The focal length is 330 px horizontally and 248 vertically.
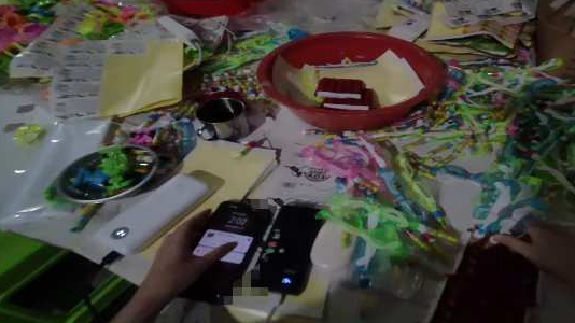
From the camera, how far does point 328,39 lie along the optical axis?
0.647 m

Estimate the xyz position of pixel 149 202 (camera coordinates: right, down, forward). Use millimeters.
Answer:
(-192, 74, 559)

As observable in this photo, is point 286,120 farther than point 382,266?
Yes

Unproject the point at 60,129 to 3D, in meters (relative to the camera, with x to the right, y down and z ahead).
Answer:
(-0.427, -0.092, 0.748)

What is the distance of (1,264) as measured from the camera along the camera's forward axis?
76.0cm

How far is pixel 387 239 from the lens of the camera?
45.6cm

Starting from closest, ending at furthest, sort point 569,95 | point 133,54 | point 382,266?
1. point 382,266
2. point 569,95
3. point 133,54

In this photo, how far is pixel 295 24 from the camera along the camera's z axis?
0.930m

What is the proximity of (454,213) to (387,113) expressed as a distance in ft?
0.782

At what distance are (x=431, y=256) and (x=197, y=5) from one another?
99.5cm

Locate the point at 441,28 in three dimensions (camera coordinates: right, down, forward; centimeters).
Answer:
(35.7, -41.3, 68.4)

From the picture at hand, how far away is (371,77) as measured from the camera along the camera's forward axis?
674mm

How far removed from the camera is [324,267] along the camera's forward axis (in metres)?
0.467

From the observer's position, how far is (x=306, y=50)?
691 mm

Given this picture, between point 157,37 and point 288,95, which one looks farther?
point 157,37

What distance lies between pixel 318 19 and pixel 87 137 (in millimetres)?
711

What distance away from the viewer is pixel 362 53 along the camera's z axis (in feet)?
2.291

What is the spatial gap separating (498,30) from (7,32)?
1170 mm

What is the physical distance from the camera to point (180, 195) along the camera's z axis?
558mm

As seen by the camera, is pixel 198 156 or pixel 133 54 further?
pixel 133 54

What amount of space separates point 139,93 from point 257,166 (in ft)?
1.149

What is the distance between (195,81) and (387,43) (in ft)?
1.475

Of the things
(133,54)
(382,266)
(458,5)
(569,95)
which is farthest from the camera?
(133,54)
